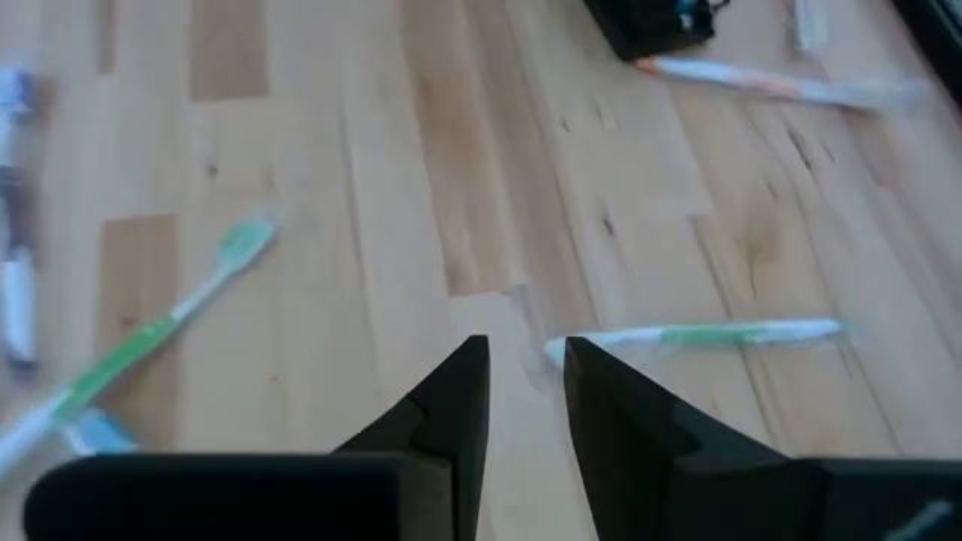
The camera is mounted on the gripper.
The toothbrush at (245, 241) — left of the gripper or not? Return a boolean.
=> True
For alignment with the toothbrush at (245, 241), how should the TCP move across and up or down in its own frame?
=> Left: 5.4 inches and down: 0.8 inches
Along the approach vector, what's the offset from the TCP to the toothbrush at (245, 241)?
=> 6.1 inches
